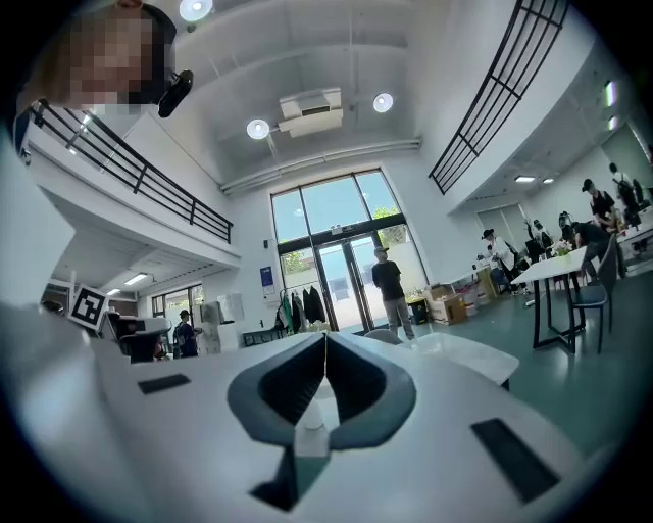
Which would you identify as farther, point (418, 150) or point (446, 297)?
point (418, 150)

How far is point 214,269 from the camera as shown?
3.661 meters

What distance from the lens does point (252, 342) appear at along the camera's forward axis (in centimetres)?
305.4

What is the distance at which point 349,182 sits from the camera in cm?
444.3

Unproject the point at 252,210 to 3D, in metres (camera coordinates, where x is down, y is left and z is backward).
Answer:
(-1.370, 2.183, -4.113)

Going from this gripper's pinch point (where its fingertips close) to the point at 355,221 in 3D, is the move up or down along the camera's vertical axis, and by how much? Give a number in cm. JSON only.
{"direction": "up", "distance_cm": 106.3}

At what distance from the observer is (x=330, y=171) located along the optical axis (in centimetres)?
420.4

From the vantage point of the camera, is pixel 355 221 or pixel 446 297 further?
pixel 355 221

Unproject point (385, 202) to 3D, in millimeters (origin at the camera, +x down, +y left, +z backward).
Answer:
(-1612, -1672, -4193)

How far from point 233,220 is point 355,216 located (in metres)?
3.572

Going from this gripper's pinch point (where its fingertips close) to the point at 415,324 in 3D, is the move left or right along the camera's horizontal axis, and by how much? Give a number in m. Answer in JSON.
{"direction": "right", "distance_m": 2.040}

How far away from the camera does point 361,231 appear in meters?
3.956

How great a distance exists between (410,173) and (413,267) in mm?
2840

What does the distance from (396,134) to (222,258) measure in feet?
21.090

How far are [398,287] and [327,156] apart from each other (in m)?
3.884

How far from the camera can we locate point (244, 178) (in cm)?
382.5

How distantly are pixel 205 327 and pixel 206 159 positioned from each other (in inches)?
172.23

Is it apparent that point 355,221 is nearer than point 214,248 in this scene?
No

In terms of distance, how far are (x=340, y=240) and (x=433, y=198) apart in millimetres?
2978

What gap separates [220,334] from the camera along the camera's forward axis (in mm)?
2846

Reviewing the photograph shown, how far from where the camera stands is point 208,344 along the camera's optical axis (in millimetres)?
2877

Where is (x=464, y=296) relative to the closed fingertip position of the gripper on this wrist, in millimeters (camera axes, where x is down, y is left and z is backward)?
(738, -2810, -2384)

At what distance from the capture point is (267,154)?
14.170 feet

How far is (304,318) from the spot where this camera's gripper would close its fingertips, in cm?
338.9

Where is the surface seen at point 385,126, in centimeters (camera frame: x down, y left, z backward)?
(-445.2, -193.7, -407.8)
